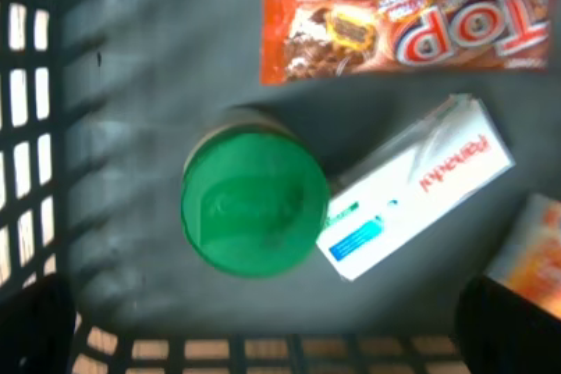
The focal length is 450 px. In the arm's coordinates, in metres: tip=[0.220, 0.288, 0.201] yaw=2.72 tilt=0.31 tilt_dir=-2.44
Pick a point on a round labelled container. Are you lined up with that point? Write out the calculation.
Round labelled container: at (254, 182)
Where the gripper would land: (229, 179)
Error right in the image ≈ 0.011 m
Error up in the image ≈ -0.002 m
Image right, in the arm's axes = (cos(yaw), sin(yaw)) = (cos(2.72), sin(2.72)) = (-0.912, 0.409)
Image up, in the arm's axes = (-sin(yaw), cos(yaw)) = (-0.409, -0.912)
Move = error right · image right + error up · image up = 0.011 · (-0.912, 0.409) + (-0.002) · (-0.409, -0.912) = (-0.009, 0.006) m
Target = tip + move = (0.220, 0.288) + (-0.009, 0.006) = (0.211, 0.294) m
Length of the move = √((-0.009)² + 0.006²) = 0.011 m
Lined up (within 0.02 m)? 0.011 < 0.02, so yes
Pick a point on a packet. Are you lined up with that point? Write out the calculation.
Packet: at (384, 34)
Where the gripper would land: (229, 179)
Error right in the image ≈ 0.092 m
Error up in the image ≈ 0.064 m
Image right, in the arm's axes = (cos(yaw), sin(yaw)) = (cos(2.72), sin(2.72)) = (-0.912, 0.409)
Image up, in the arm's axes = (-sin(yaw), cos(yaw)) = (-0.409, -0.912)
Move = error right · image right + error up · image up = 0.092 · (-0.912, 0.409) + 0.064 · (-0.409, -0.912) = (-0.110, -0.021) m
Target = tip + move = (0.220, 0.288) + (-0.110, -0.021) = (0.110, 0.267) m
Length of the move = √((-0.110)² + (-0.021)²) = 0.112 m
Lined up (within 0.02 m)? 0.112 ≥ 0.02, so no
